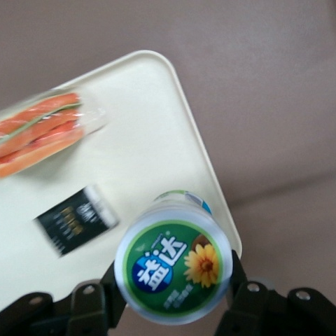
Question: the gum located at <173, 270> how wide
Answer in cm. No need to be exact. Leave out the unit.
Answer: 5

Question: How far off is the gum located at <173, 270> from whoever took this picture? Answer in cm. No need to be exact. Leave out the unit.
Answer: 12

